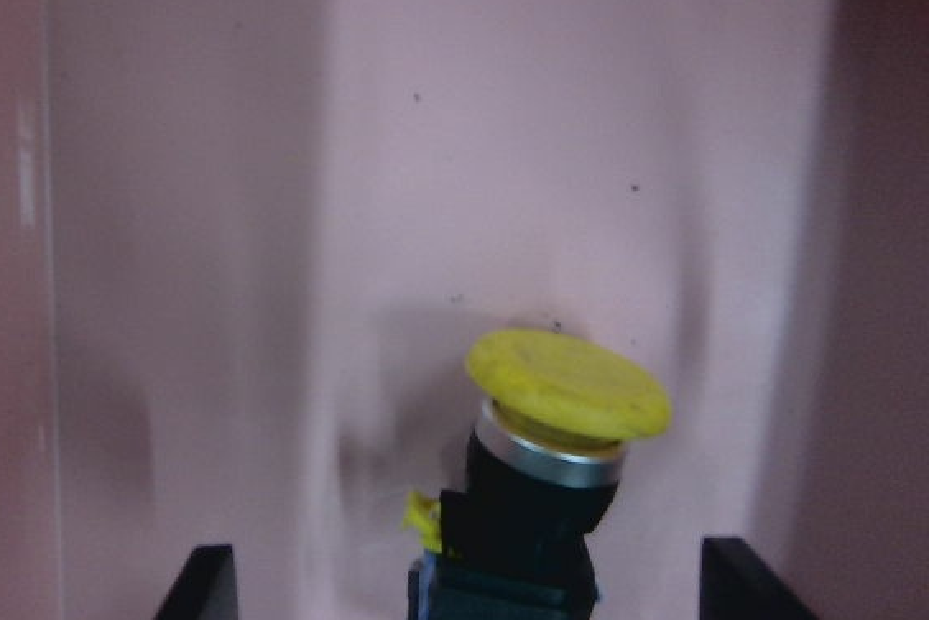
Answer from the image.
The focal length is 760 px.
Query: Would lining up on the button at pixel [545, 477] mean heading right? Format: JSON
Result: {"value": true}
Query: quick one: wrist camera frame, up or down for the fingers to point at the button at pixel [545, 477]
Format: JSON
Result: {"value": "up"}
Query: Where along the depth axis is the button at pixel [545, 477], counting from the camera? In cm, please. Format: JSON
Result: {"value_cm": 13.6}
